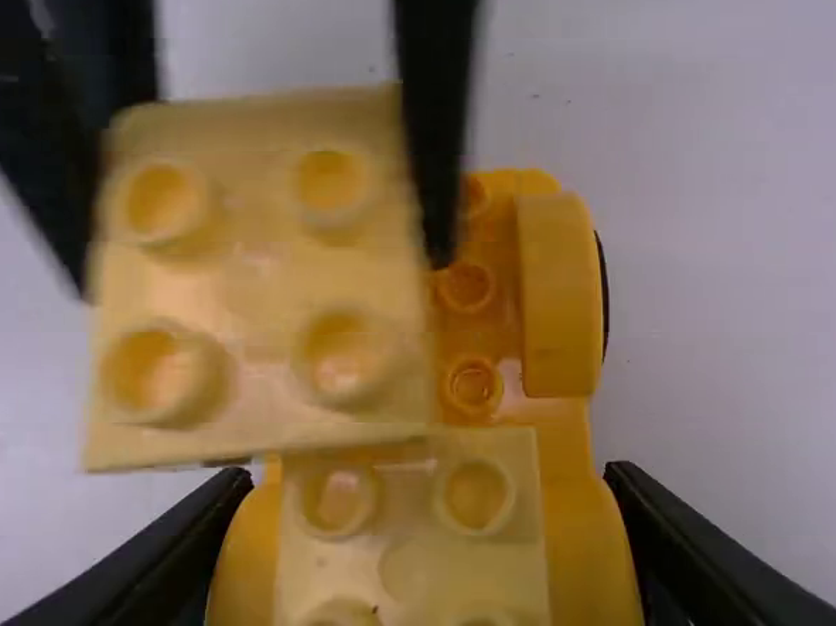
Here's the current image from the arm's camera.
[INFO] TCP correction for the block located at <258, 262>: left: 17 mm, then up: 52 mm
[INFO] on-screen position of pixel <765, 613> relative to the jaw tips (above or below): below
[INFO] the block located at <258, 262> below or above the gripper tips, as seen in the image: above
